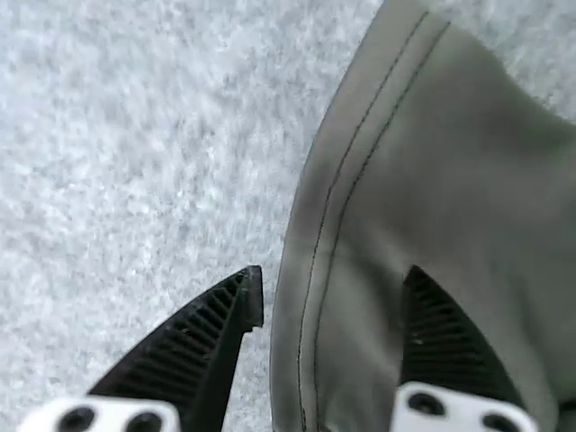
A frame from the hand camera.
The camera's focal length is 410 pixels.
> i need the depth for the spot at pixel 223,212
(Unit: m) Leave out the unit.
0.150
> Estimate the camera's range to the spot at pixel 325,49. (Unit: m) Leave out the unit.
0.126
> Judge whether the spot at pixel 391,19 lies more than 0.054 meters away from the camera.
Yep.
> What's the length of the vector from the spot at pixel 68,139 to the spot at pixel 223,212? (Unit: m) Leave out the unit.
0.057
